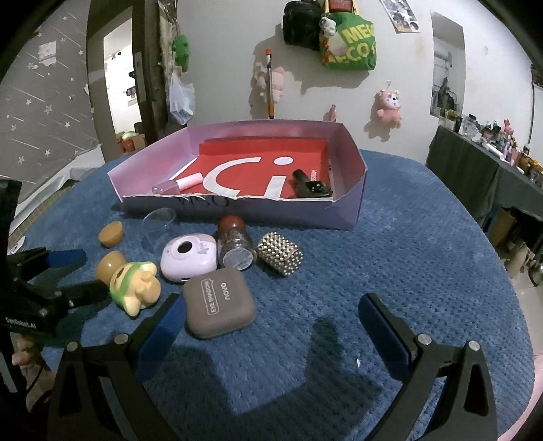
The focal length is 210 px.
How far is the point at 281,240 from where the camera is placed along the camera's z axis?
16.4 centimetres

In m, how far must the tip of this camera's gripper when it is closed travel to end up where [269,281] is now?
0.03

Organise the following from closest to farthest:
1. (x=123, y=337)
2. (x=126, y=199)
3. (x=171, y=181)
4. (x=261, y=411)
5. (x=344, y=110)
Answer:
(x=123, y=337), (x=261, y=411), (x=126, y=199), (x=171, y=181), (x=344, y=110)

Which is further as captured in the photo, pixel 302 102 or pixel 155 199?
pixel 302 102

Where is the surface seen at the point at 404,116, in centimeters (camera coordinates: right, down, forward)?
(87.1, -78.5, 99.8)

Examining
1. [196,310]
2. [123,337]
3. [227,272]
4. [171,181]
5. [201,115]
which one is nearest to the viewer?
[123,337]

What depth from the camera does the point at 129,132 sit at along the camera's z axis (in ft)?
10.87

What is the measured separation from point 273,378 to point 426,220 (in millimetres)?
247

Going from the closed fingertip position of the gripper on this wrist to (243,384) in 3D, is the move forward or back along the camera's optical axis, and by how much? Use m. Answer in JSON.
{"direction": "back", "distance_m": 0.028}

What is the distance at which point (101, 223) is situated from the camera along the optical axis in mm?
242

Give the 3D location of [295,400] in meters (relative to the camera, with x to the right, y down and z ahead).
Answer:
(0.014, 0.096, 0.092)

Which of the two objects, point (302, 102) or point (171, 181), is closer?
point (171, 181)

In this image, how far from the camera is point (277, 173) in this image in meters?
0.31

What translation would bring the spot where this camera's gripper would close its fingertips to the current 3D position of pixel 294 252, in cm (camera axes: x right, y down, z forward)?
(1.6, -2.4, 2.5)

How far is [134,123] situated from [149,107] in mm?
4138

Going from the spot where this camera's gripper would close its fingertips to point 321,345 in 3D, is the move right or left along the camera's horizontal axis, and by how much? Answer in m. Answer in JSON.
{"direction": "right", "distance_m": 0.031}

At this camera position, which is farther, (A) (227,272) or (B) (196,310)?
(A) (227,272)

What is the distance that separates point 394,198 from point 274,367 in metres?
0.26

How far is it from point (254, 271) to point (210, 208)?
86 mm

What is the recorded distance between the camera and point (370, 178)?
298 mm

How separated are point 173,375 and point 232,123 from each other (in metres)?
0.40

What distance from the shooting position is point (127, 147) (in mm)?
3319

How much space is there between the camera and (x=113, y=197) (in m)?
0.30

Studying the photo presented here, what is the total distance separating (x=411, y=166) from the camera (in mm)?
357

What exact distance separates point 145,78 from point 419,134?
5.273 feet

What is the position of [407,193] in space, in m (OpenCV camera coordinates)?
(0.205, -0.063, 0.263)

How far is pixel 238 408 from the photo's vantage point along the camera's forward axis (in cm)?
8.9
